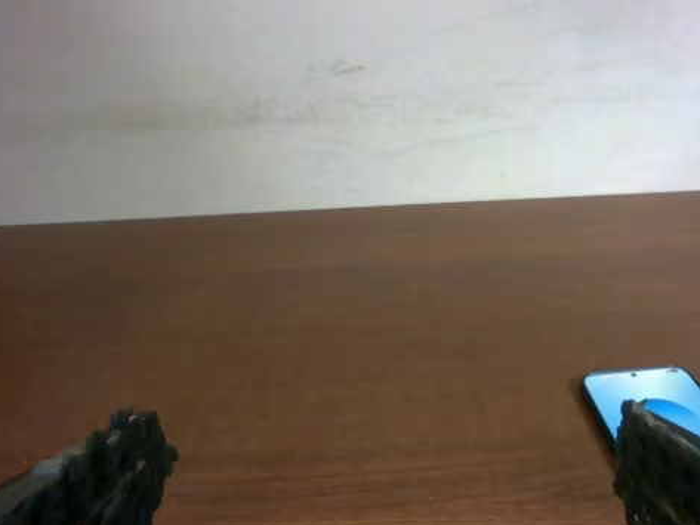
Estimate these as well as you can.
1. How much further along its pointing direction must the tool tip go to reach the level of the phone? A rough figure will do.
7 inches
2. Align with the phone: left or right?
Right
